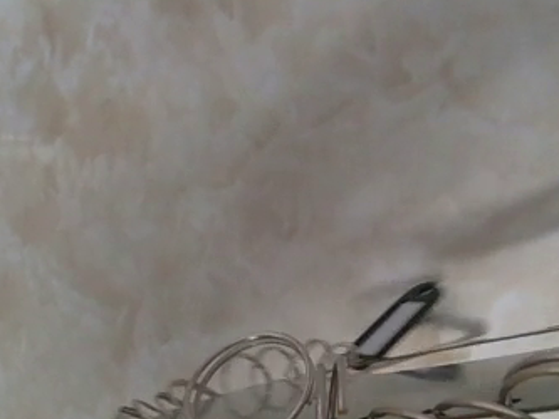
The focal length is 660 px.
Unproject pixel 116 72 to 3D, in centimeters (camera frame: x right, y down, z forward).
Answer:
(-9.1, -7.6, 37.7)

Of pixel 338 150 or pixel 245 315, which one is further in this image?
pixel 245 315

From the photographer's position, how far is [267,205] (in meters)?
0.311

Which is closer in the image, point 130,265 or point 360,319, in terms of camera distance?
point 360,319

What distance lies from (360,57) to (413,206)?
0.217ft

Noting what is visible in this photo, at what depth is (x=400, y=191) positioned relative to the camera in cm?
26.5

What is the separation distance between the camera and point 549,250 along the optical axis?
8.95 inches

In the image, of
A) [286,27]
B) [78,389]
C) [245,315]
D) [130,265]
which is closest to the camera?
[286,27]

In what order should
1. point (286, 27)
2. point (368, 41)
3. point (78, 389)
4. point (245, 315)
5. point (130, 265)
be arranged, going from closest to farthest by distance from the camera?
point (368, 41), point (286, 27), point (245, 315), point (130, 265), point (78, 389)

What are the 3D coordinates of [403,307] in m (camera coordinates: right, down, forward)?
(0.051, 0.040, 0.267)

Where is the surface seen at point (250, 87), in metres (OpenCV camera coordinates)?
(-0.013, -0.057, 0.313)

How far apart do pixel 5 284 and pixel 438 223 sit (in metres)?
0.340

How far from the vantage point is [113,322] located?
0.397 m

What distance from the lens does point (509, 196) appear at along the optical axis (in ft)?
0.773

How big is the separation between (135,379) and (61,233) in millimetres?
106

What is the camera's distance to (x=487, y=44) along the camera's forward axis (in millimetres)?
238

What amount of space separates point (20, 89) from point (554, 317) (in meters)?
0.361

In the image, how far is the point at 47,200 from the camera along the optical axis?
0.432m

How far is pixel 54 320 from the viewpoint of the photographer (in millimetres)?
439

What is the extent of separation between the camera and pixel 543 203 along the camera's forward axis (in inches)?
8.98

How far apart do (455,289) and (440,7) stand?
108 millimetres

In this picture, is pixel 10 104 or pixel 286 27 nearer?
pixel 286 27

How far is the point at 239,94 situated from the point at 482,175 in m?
0.129
